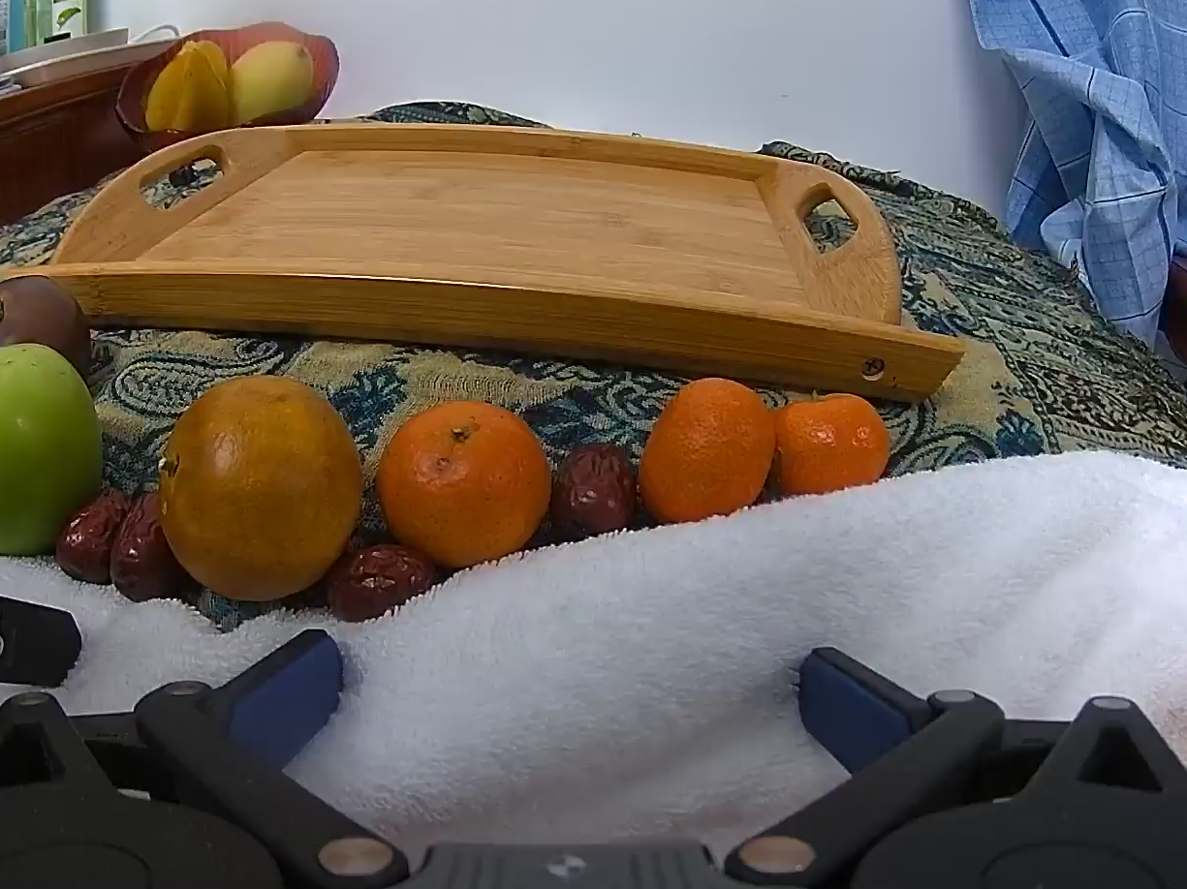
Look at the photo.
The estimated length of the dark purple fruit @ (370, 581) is 25 mm.
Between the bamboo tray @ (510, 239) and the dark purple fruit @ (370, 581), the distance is 196 mm.
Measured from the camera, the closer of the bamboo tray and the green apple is the green apple.
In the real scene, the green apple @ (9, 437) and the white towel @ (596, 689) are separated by 158 mm, point to point.
